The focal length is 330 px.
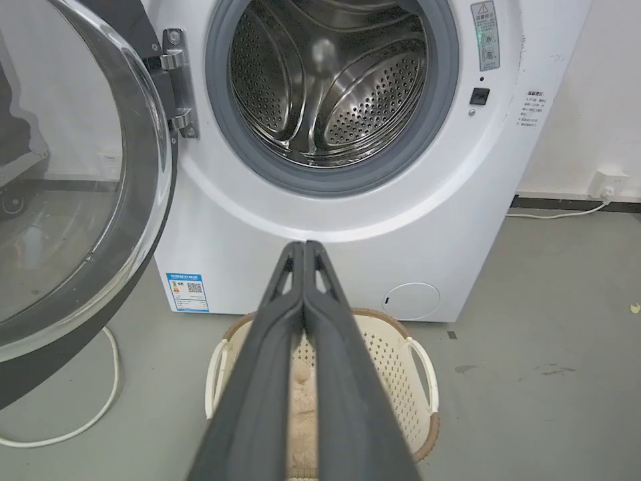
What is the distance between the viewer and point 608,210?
45.00 inches

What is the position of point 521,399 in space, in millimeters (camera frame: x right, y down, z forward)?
(368, 292, 602)

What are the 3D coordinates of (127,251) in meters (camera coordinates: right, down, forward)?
(-0.191, 0.011, 0.316)

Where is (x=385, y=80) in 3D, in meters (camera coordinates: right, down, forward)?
(0.153, -0.379, 0.761)

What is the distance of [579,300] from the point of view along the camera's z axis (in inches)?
31.57

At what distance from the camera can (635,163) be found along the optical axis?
1041mm

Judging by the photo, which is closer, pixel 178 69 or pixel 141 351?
pixel 178 69

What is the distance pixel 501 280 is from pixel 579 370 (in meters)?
0.260

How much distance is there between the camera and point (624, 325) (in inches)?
29.34

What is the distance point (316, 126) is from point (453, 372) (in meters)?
0.639

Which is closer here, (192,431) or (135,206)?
(135,206)

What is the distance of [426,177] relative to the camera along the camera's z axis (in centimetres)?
51.0

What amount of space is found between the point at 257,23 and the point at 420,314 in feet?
2.301

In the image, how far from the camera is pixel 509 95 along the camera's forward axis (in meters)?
0.429

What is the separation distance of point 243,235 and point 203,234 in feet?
0.227

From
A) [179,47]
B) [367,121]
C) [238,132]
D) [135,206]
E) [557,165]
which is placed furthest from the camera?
[557,165]

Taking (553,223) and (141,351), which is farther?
(553,223)

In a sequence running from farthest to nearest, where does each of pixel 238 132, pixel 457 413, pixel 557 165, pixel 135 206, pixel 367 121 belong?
pixel 557 165, pixel 367 121, pixel 457 413, pixel 238 132, pixel 135 206

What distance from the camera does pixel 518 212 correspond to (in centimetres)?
111.2

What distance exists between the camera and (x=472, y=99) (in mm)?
440

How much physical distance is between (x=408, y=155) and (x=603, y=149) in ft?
3.108

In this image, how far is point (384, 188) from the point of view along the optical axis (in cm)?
52.2

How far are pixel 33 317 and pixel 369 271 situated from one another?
476 mm
